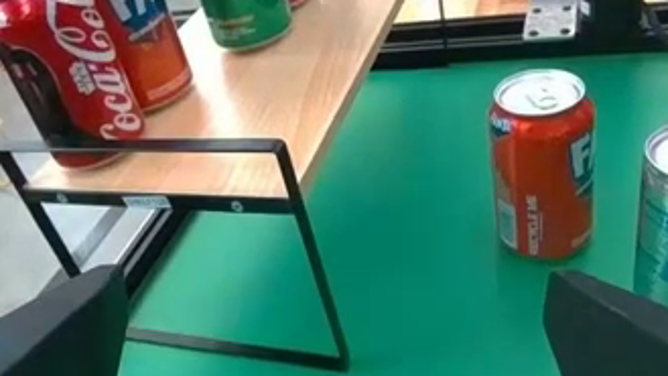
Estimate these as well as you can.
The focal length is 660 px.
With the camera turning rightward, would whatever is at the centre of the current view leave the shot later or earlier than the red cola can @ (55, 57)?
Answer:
later
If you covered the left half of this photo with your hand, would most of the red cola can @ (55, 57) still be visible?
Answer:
no
